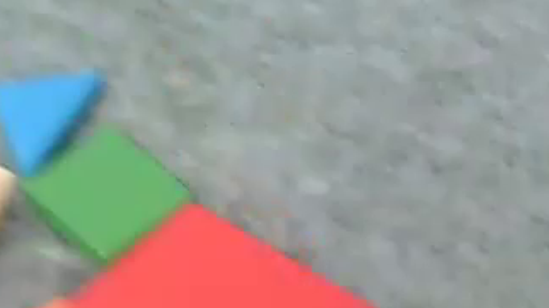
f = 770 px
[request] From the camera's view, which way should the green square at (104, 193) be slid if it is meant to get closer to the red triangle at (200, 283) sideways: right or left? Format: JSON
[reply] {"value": "right"}
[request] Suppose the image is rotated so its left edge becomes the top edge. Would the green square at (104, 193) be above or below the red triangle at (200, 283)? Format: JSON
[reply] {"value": "above"}
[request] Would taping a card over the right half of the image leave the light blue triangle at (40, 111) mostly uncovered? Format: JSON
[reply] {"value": "yes"}
